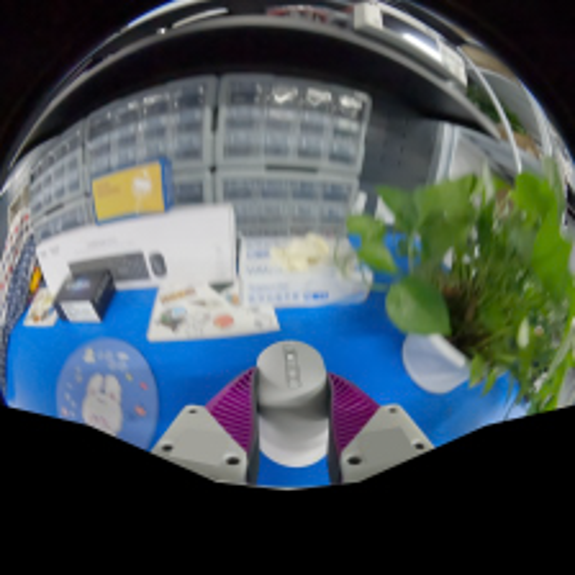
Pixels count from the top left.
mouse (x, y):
<291, 404>
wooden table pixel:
not in this picture
